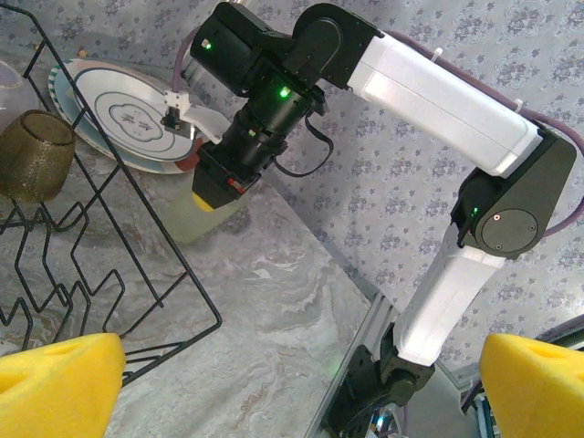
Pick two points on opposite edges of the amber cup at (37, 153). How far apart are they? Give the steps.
Real size ≈ 9.7 cm
Edge pixels: (37, 109), (37, 203)
Size in pixels = 203 − 109 = 94 px
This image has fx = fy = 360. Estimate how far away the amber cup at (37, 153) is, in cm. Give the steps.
Depth = focal length × real size ÷ size in pixels = 360 × 9.7 ÷ 94 = 37.1 cm
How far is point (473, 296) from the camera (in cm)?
41.8
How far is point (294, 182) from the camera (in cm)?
88.7
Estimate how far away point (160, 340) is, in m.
0.415
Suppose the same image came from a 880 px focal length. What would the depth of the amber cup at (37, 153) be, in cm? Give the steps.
Depth = focal length × real size ÷ size in pixels = 880 × 9.7 ÷ 94 = 90.8 cm
